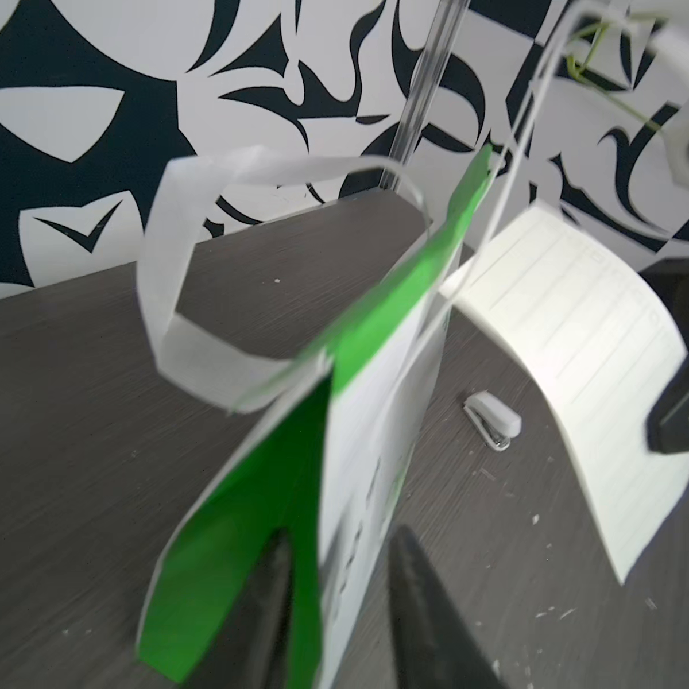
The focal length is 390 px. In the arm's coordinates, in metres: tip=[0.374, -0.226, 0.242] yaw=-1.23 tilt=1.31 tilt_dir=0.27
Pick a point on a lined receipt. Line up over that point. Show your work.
Lined receipt: pixel (559, 302)
Going straight down, the gripper lands at: (246, 687)
Gap right in the image: about 0.071 m
Gap up in the image: about 0.068 m
Image right, in the arm's axes = (cos(yaw), sin(yaw)) = (cos(-1.23), sin(-1.23)) = (0.334, -0.942)
Image up, in the arm's axes = (-sin(yaw), cos(yaw)) = (0.942, 0.334)
Move = gap right * image right + gap up * image up = 0.071 * (0.334, -0.942) + 0.068 * (0.942, 0.334) = (0.088, -0.044) m
New position = tip + move = (0.374, -0.226) + (0.088, -0.044) = (0.462, -0.270) m
Distance to move = sqrt(0.088^2 + (-0.044)^2) = 0.098 m
Already lined up (within 0.02 m)? 0.098 >= 0.02, so no
